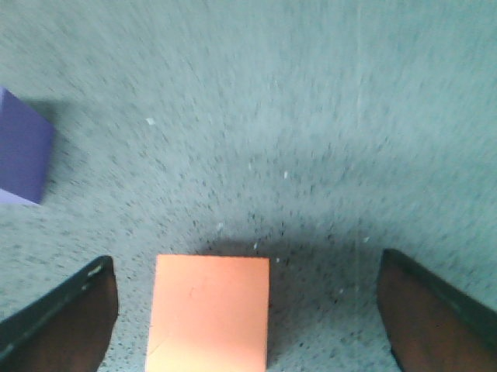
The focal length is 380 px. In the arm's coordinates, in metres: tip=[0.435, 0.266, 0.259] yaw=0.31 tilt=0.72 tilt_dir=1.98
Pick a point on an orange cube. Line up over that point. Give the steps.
Orange cube: at (210, 311)
Where the gripper would land: (268, 296)
Offset right in the image ≈ -0.029 m
Offset up in the image ≈ -0.006 m
Image right, in the arm's axes = (cos(yaw), sin(yaw)) = (cos(0.31), sin(0.31)) = (0.952, 0.305)
Image up, in the arm's axes = (-sin(yaw), cos(yaw)) = (-0.305, 0.952)
Move = offset right × image right + offset up × image up = -0.029 × (0.952, 0.305) + (-0.006) × (-0.305, 0.952) = (-0.026, -0.015) m
New position = tip + move = (0.435, 0.266) + (-0.026, -0.015) = (0.409, 0.251) m
Length of the move = √((-0.026)² + (-0.015)²) = 0.030 m
Lined up before moving (within 0.02 m)? 0.030 ≥ 0.02, so no
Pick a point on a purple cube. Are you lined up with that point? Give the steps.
Purple cube: at (22, 155)
Where the gripper would land: (268, 296)
Offset right in the image ≈ -0.158 m
Offset up in the image ≈ 0.091 m
Image right, in the arm's axes = (cos(yaw), sin(yaw)) = (cos(0.31), sin(0.31)) = (0.952, 0.305)
Image up, in the arm's axes = (-sin(yaw), cos(yaw)) = (-0.305, 0.952)
Move = offset right × image right + offset up × image up = -0.158 × (0.952, 0.305) + 0.091 × (-0.305, 0.952) = (-0.178, 0.038) m
New position = tip + move = (0.435, 0.266) + (-0.178, 0.038) = (0.257, 0.304) m
Length of the move = √((-0.178)² + 0.038²) = 0.182 m
Lined up (within 0.02 m)? 0.182 ≥ 0.02, so no
